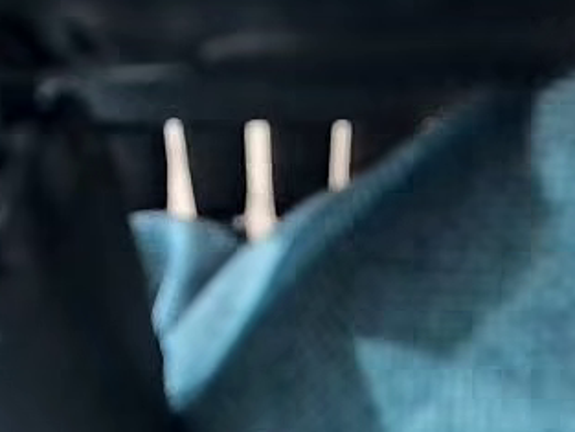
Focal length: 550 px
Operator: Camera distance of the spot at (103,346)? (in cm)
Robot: 7 centimeters
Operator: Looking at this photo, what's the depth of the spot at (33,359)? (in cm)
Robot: 6 centimeters
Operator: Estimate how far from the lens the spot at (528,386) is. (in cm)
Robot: 8 centimeters
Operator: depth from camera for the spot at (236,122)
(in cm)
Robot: 8 centimeters
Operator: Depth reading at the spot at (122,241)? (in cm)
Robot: 7 centimeters
